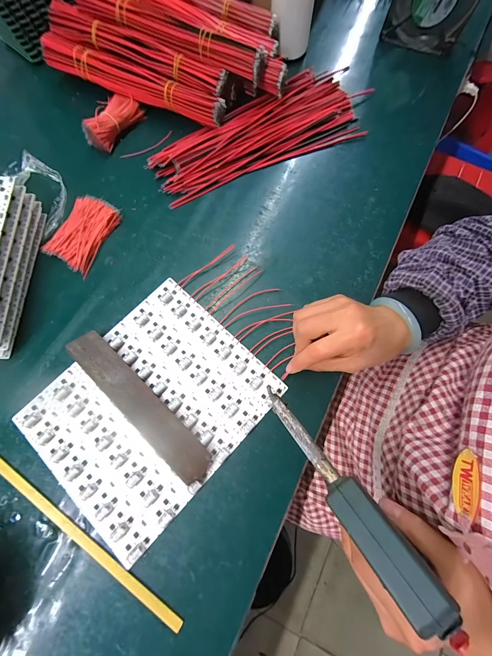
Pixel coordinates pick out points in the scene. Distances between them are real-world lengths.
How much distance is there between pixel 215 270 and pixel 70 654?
0.410 m

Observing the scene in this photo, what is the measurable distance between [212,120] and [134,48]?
6.81 inches

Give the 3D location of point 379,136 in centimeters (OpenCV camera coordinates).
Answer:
(20.8, -29.9, 40.7)

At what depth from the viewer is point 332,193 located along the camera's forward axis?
37.3 cm

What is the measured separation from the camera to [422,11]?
1.338ft

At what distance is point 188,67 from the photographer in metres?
0.382

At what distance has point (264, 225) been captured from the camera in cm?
36.3

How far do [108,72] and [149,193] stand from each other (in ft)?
0.650

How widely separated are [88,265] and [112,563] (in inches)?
13.13

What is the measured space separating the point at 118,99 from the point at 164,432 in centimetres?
49.3

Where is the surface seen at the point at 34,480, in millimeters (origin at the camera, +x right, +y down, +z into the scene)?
(-226, 163, 278)

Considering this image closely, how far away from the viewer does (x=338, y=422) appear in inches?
14.23

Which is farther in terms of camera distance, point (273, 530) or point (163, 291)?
point (163, 291)

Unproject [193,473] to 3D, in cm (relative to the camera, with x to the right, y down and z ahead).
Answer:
(-5.2, 14.4, 25.7)

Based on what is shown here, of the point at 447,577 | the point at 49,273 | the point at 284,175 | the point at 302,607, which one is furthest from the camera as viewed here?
the point at 302,607

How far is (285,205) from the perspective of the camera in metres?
0.371

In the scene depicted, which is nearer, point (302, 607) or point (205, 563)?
point (205, 563)

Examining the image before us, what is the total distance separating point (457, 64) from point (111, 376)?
722 mm

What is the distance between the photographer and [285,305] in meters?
0.324

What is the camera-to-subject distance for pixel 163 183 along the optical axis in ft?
1.238

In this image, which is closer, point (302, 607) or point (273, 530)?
point (273, 530)

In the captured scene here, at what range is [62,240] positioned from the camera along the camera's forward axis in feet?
1.123

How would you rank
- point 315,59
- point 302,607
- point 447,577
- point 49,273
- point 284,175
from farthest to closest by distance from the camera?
point 302,607
point 315,59
point 284,175
point 49,273
point 447,577
